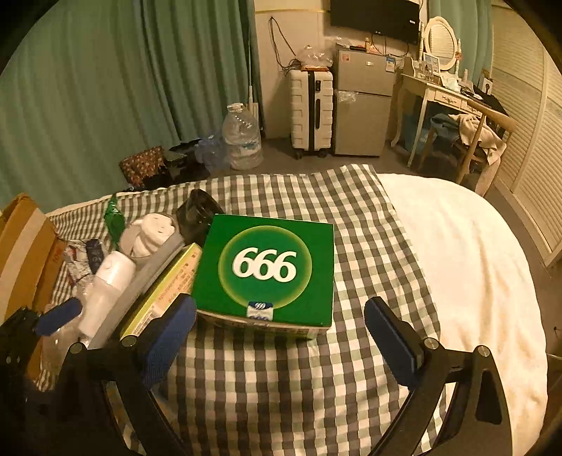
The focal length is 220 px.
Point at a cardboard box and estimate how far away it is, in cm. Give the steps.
Location: (266, 273)
Edge pixels: (198, 269), (333, 282)
Apparent span = √((333 − 198)² + (282 − 269)²) = 136 px
True span ≈ 9.0 cm
Depth = focal length × true span / apparent span = 220 × 9.0 / 136 = 14.6 cm
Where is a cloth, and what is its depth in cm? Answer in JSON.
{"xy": [326, 395], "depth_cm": 13.9}
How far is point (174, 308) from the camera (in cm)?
8.7
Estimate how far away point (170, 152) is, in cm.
154.4
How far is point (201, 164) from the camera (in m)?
1.391
